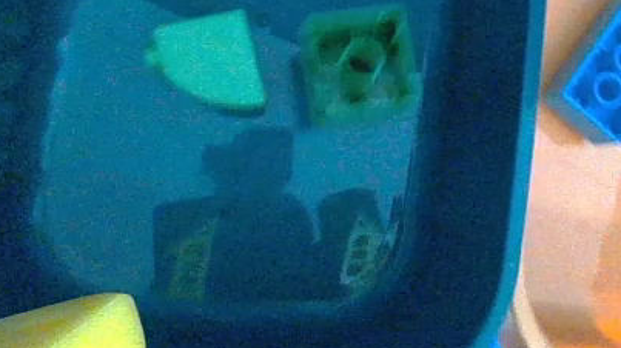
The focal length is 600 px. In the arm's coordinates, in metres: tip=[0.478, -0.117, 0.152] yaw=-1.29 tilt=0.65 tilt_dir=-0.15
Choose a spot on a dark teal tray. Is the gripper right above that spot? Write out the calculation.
Dark teal tray: pixel (523, 48)
Where the gripper would land: (298, 240)
Offset right in the image ≈ 0.060 m
Offset up in the image ≈ 0.063 m
Image right, in the arm's axes = (cos(yaw), sin(yaw)) = (cos(-1.29), sin(-1.29)) = (0.277, -0.961)
Image up, in the arm's axes = (-sin(yaw), cos(yaw)) = (0.961, 0.277)
Move = offset right × image right + offset up × image up = 0.060 × (0.277, -0.961) + 0.063 × (0.961, 0.277) = (0.077, -0.040) m
New position = tip + move = (0.478, -0.117) + (0.077, -0.040) = (0.555, -0.157) m
Distance to move = √(0.077² + (-0.040)²) = 0.087 m
Lined up (within 0.02 m)? 0.087 ≥ 0.02, so no
